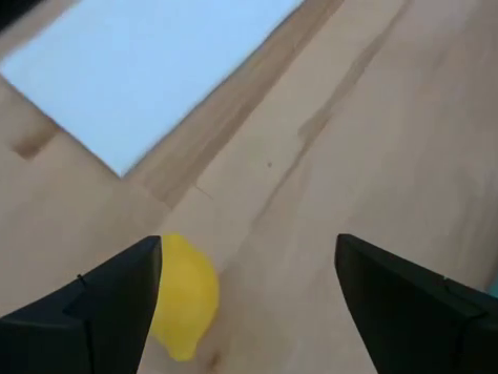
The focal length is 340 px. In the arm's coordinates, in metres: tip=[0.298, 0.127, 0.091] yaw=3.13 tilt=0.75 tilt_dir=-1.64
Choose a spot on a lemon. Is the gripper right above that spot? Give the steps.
Lemon: at (183, 296)
Going straight down, the gripper lands at: (224, 286)
Error right in the image ≈ -0.023 m
Error up in the image ≈ -0.010 m
Image right, in the arm's axes = (cos(yaw), sin(yaw)) = (cos(3.13), sin(3.13)) = (-1.000, 0.012)
Image up, in the arm's axes = (-sin(yaw), cos(yaw)) = (-0.012, -1.000)
Move = error right × image right + error up × image up = -0.023 × (-1.000, 0.012) + (-0.010) × (-0.012, -1.000) = (0.023, 0.010) m
Target = tip + move = (0.298, 0.127) + (0.023, 0.010) = (0.321, 0.137) m
Distance to move = √(0.023² + 0.010²) = 0.025 m
Lined up (within 0.02 m)? 0.025 ≥ 0.02, so no
